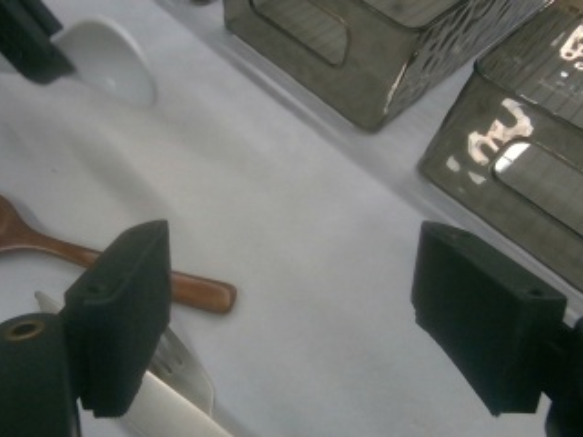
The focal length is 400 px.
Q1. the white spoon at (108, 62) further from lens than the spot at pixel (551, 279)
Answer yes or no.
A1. no

